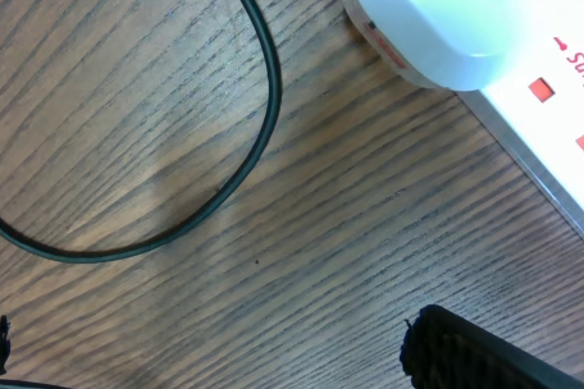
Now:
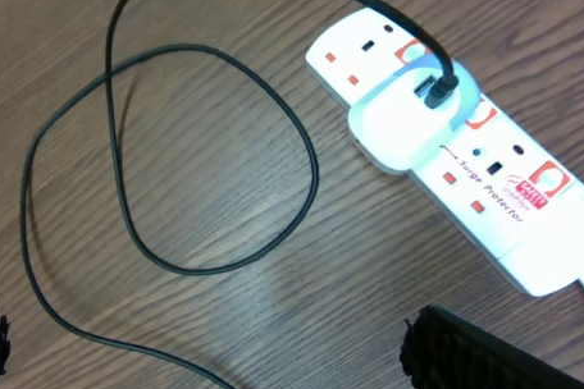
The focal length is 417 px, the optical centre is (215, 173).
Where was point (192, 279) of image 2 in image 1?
[84, 267]
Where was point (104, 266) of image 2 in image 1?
out of view
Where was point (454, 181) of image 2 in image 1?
[549, 95]
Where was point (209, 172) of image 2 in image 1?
[85, 88]
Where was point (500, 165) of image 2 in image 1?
out of view
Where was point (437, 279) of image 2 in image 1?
[477, 252]
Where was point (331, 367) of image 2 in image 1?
[305, 379]
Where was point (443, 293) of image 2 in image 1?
[486, 272]
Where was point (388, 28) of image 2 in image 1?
out of view
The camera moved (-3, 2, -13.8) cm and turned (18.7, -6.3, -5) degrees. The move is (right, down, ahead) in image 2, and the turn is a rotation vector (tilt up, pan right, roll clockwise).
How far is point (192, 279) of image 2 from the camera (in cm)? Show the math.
In image 1: (84, 267)
Lens distortion: small
With the camera's turn undone = (84, 267) rotated by (-18.7, 6.3, 5) degrees = (104, 410)
Disparity in y = 410 − 279 = 131 px
Pixels from centre = 410 − 173 = 237 px
Depth = (focal length × move down − pixels from centre × move ahead) / disparity = (417 × 2 − 237 × (-13.8)) / 131 = (834 − (-3270.6)) / 131 = 4104.6 / 131 = 31.3 cm
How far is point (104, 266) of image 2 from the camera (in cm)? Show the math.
In image 1: out of view, so can't triangulate
Depth ≈ 33.7 cm
